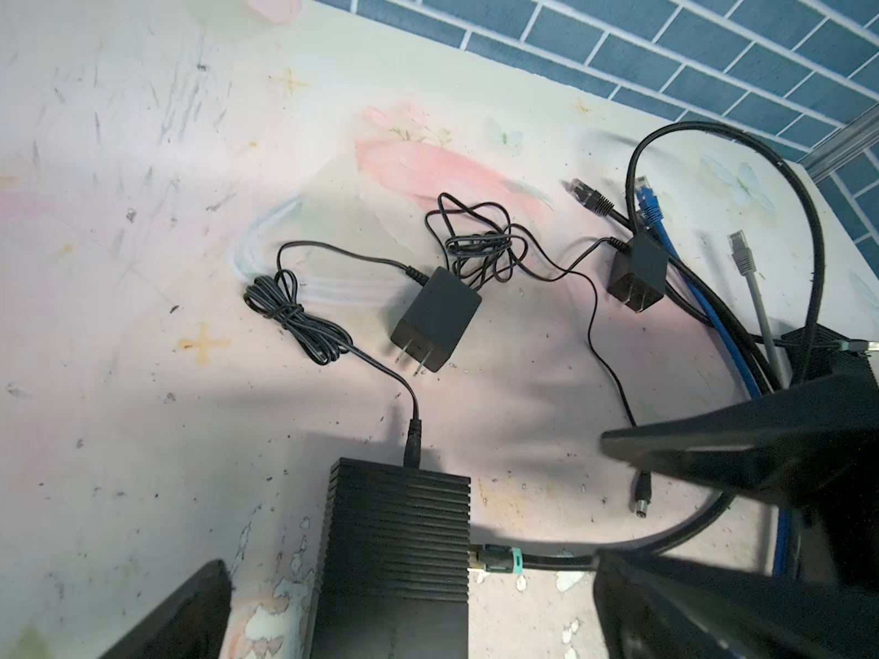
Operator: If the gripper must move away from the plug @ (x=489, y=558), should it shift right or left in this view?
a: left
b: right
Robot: a
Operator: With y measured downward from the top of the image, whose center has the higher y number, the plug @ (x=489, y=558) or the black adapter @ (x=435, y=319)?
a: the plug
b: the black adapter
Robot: a
